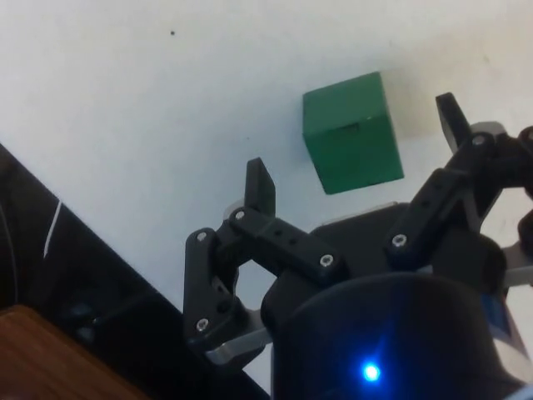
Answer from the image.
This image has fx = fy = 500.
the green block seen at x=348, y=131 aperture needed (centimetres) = 4.9
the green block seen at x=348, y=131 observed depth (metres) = 0.288
